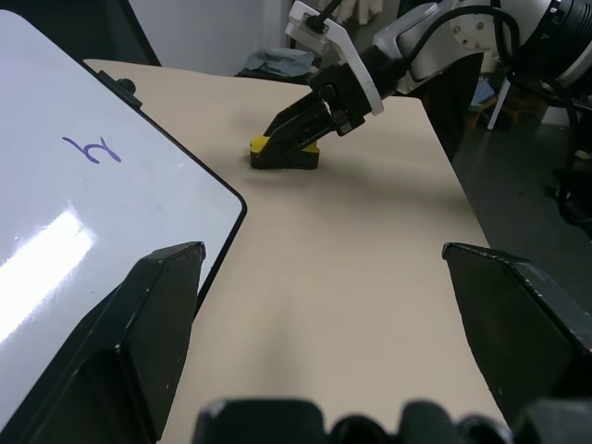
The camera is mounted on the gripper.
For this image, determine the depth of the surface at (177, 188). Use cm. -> About 23.8 cm.
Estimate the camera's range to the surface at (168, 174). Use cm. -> About 23.9 cm.
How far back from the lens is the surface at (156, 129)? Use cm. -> About 25.5 cm.
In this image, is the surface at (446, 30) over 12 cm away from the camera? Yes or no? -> Yes.
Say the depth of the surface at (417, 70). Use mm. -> About 319 mm.
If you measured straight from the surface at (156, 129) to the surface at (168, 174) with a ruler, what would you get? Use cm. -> About 4.0 cm.
